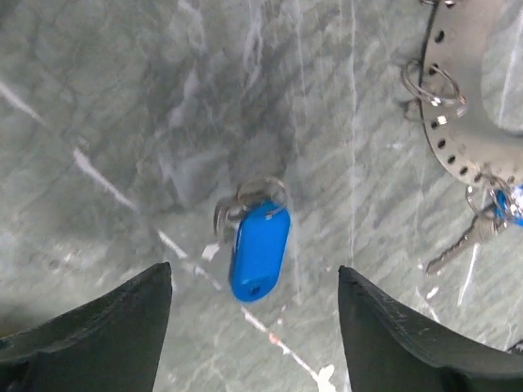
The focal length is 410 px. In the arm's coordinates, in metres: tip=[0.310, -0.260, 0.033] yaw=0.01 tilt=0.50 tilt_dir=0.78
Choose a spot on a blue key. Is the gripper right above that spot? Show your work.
Blue key: pixel (261, 234)
Spot straight below the gripper: (241, 249)
Error right in the image: about 0.008 m
Error up in the image: about 0.006 m
Image right, in the arm's axes = (cos(yaw), sin(yaw)) = (cos(0.01), sin(0.01)) = (1.000, 0.010)
Image up, in the arm's axes = (-sin(yaw), cos(yaw)) = (-0.010, 1.000)
Move = error right * image right + error up * image up = 0.008 * (1.000, 0.010) + 0.006 * (-0.010, 1.000) = (0.008, 0.006) m
Target = tip + move = (0.310, -0.260) + (0.008, 0.006) = (0.318, -0.254) m
Distance to move = sqrt(0.008^2 + 0.006^2) = 0.010 m
Lined up (within 0.02 m)? 0.010 < 0.02, so yes
